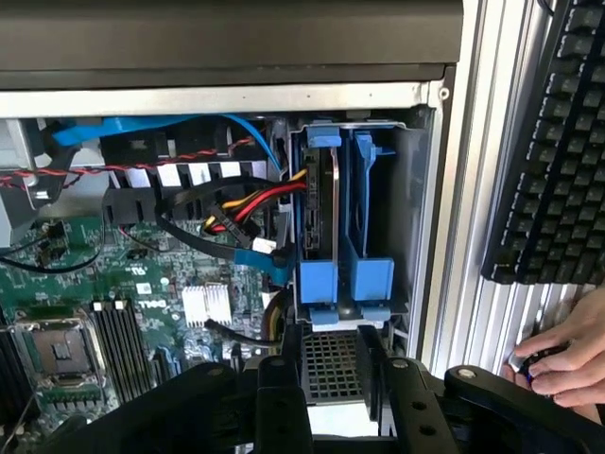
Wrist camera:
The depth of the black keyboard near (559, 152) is 33.1 cm.
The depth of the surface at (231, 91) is 16.3 cm.
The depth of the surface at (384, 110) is 18.6 cm.
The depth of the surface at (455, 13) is 15.7 cm.
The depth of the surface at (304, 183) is 18.9 cm.
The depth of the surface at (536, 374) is 41.7 cm.
